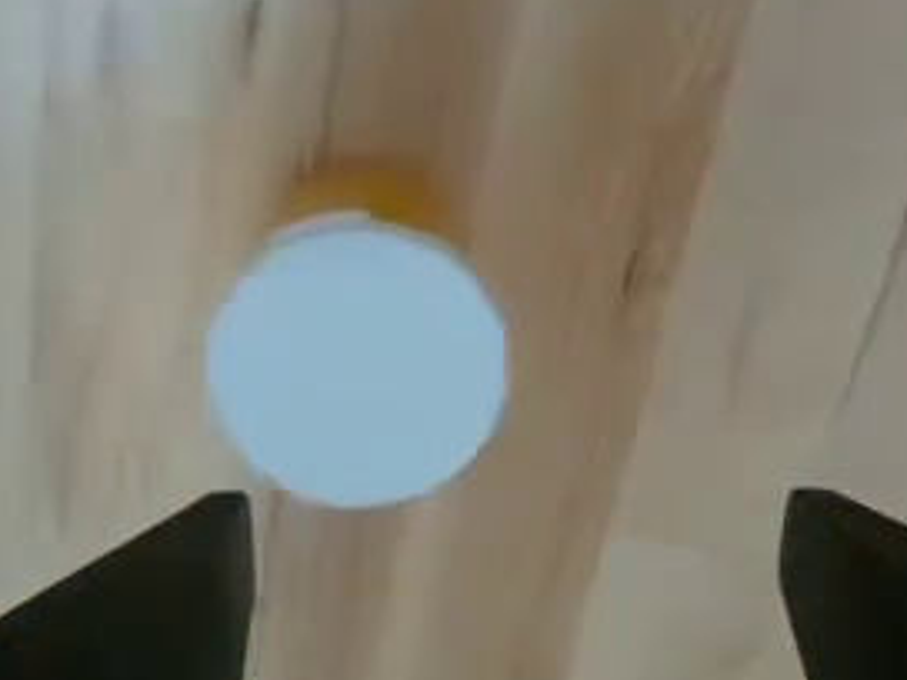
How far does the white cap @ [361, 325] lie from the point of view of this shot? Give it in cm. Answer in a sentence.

In camera coordinates, the white cap @ [361, 325] has a depth of 16 cm.

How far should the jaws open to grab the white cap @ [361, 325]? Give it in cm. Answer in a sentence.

The physical width of the white cap @ [361, 325] comes out to 4 cm.

